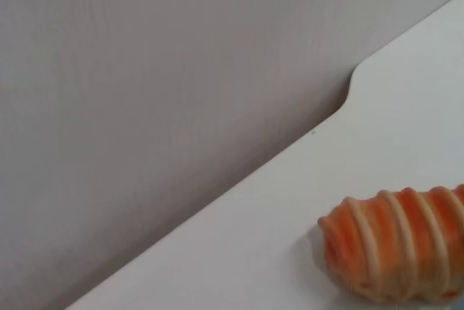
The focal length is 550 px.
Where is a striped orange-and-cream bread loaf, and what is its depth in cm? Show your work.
Location: (433, 242)
Edges: (441, 187), (449, 301)
Span in pixels = √((449 − 441)² + (301 − 187)²) = 114 px
Actual span ≈ 6.3 cm
Distance = focal length × actual span / span in pixels = 550 × 6.3 / 114 = 30.4 cm
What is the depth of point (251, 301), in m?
0.304
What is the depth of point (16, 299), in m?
0.302
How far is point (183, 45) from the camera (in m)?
0.287
